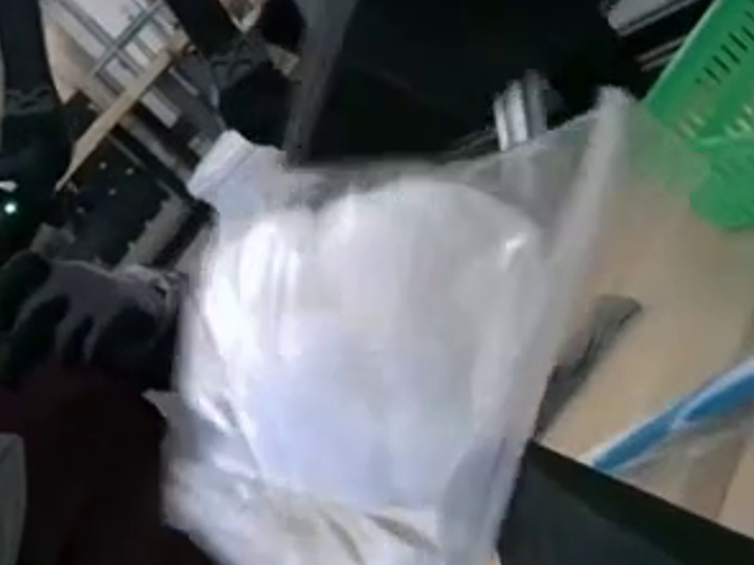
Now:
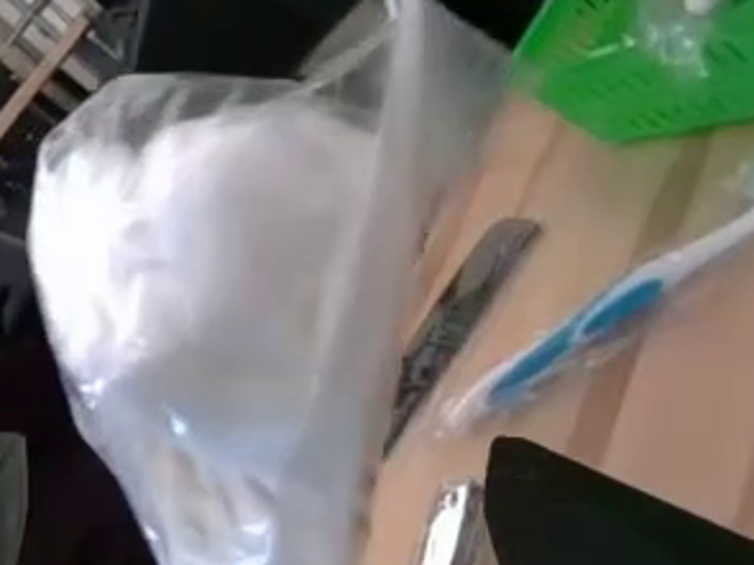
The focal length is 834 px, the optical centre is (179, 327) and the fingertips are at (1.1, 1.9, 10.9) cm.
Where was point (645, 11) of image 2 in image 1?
out of view
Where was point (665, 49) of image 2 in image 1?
out of view
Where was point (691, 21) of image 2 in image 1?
out of view
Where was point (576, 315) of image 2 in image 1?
[678, 402]
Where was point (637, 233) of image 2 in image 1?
[746, 323]
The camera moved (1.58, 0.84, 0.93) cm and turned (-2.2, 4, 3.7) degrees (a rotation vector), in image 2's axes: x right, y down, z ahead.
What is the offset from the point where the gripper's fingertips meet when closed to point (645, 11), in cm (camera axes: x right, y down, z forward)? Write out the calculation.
In image 1: out of view, so can't triangulate
Depth ~ 27.3 cm
Right of the camera ~ 15.4 cm
Down from the camera ~ -10.4 cm
From the fingertips = (right, down, depth) - fingertips = (15.4, -10.4, 27.3) - (1.1, 1.9, 10.9) = (14.3, -12.3, 16.4) cm
Between the fingers? no
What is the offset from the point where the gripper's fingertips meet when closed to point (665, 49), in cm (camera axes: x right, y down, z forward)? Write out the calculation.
In image 1: out of view, so can't triangulate
Depth ~ 27.0 cm
Right of the camera ~ 15.9 cm
Down from the camera ~ -9.1 cm
From the fingertips = (right, down, depth) - fingertips = (15.9, -9.1, 27.0) - (1.1, 1.9, 10.9) = (14.8, -11.0, 16.1) cm
Between the fingers? no
